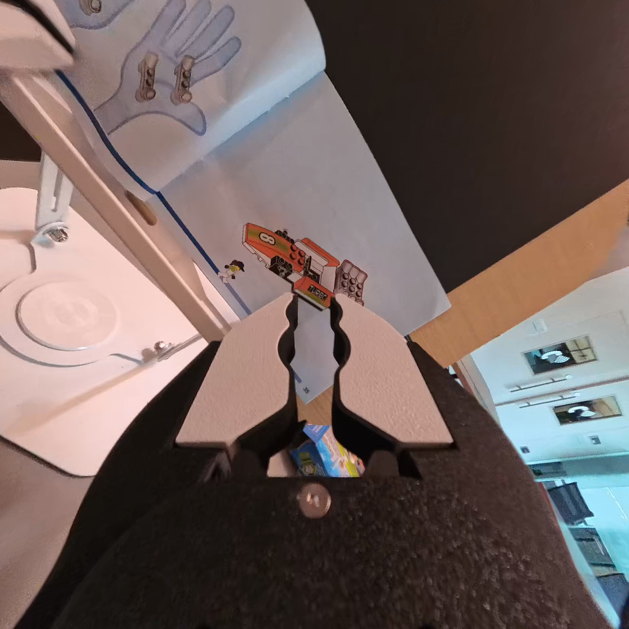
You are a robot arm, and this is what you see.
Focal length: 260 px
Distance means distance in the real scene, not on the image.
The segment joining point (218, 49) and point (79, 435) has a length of 26.2cm.
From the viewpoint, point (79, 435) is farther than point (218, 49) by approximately 9.3cm.
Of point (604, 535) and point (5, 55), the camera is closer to point (5, 55).
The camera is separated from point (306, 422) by 16.6cm.
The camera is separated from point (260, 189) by 12.4cm.
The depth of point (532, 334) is 402.4cm.
